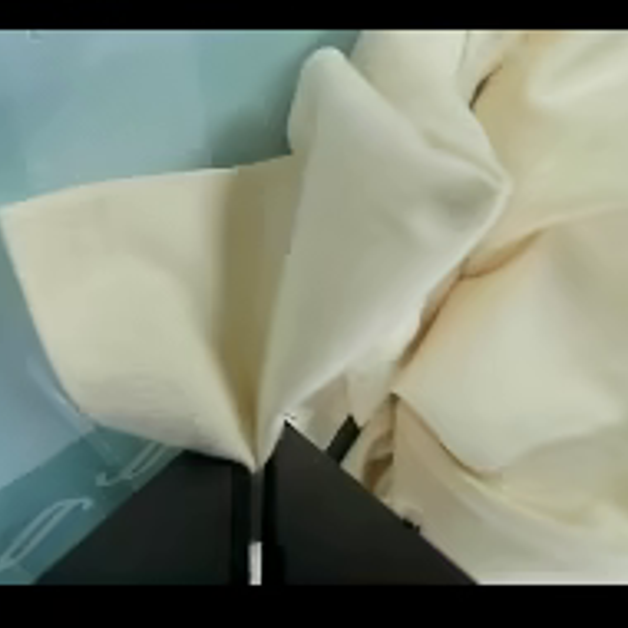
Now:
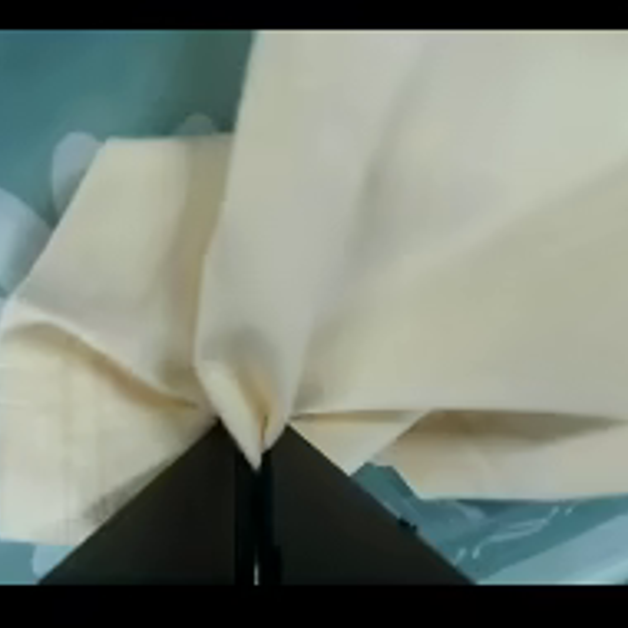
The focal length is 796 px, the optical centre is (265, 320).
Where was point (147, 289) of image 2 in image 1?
out of view
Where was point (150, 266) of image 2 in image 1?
out of view
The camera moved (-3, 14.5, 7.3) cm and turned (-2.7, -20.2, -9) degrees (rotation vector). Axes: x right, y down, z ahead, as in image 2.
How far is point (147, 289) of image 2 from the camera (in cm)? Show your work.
Match in image 1: out of view, so can't triangulate
Depth ≈ 13.9 cm
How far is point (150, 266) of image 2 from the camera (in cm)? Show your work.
Match in image 1: out of view, so can't triangulate
Depth ≈ 13.9 cm
